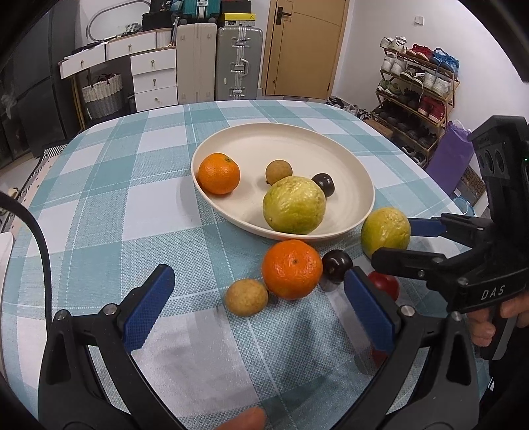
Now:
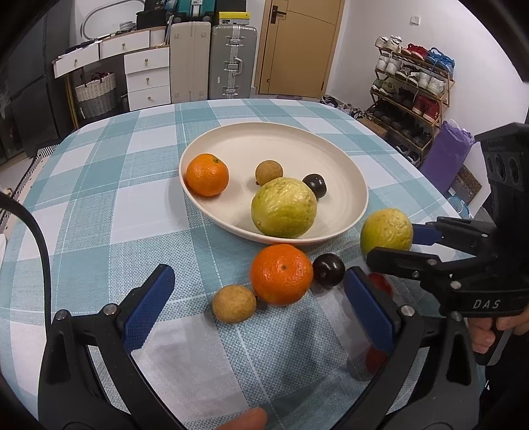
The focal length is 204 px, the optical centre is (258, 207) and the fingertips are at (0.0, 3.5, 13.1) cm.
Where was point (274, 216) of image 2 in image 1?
[285, 213]
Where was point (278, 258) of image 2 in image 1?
[289, 252]
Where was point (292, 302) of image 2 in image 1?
[302, 296]
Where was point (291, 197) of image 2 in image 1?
[301, 195]
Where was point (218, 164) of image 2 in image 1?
[230, 163]
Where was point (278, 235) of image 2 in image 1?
[289, 231]
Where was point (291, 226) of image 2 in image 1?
[301, 222]
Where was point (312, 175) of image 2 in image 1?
[321, 175]
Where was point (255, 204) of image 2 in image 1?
[266, 201]
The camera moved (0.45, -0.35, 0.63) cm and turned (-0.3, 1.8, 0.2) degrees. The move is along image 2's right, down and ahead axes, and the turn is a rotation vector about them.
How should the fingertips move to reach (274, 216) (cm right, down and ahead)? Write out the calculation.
Same point in image 1: (285, 213)
Lens distortion: small
With the camera's turn undone = (285, 213) rotated by (0.3, -1.8, -0.2) degrees = (279, 212)
Disparity in x = 279 − 274 = 5 px, too small to triangulate
Depth by eye ≈ 15.8 cm
Right of the camera = (x − centre x) × depth / focal length = (274 − 258) × 15.8 / 204 = 1.2 cm
Down from the camera = (y − centre y) × depth / focal length = (216 − 207) × 15.8 / 204 = 0.7 cm
Offset = (right, down, depth) − fingertips = (1.2, 0.7, 15.8) − (0.0, 3.5, 13.1) = (1.2, -2.8, 2.7) cm
Between the fingers? no
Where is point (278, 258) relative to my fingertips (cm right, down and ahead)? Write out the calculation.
Same point in image 1: (289, 252)
Lens distortion: small
With the camera's turn undone = (289, 252) rotated by (0.3, -1.8, -0.2) degrees = (283, 251)
Disparity in y = 251 − 258 = -7 px, too small to triangulate
Depth by eye ≈ 14.5 cm
Right of the camera = (x − centre x) × depth / focal length = (278 − 258) × 14.5 / 204 = 1.4 cm
Down from the camera = (y − centre y) × depth / focal length = (258 − 207) × 14.5 / 204 = 3.6 cm
Offset = (right, down, depth) − fingertips = (1.4, 3.6, 14.5) − (0.0, 3.5, 13.1) = (1.4, 0.1, 1.4) cm
Between the fingers? maybe
